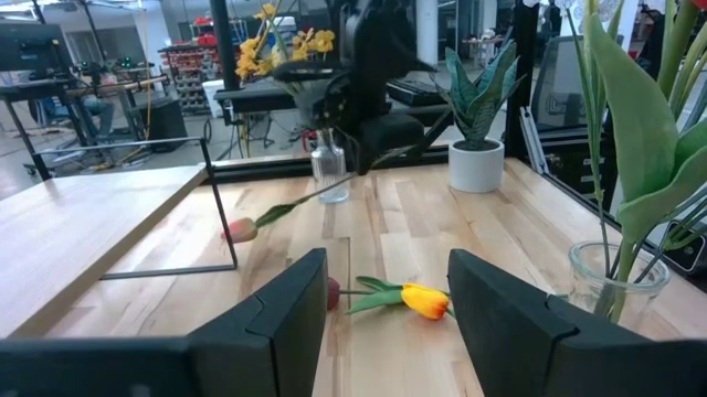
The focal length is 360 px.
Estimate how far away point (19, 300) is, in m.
0.216
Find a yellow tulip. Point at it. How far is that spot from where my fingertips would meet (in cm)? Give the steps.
Where the fingertips would meet: pixel (389, 264), depth ≈ 11.0 cm
Yellow tulip: pixel (423, 298), depth ≈ 38.5 cm
Forward = object depth - fingertip depth = 38.5 - 11.0 = 27.5 cm
Right of the fingertips ≈ 6.2 cm
Down from the fingertips ≈ 8.5 cm
Distance = √(forward² + right² + down²) = √(27.5² + 6.2² + 8.5²) = 29.4 cm
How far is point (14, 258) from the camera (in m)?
0.265
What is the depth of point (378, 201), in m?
0.666
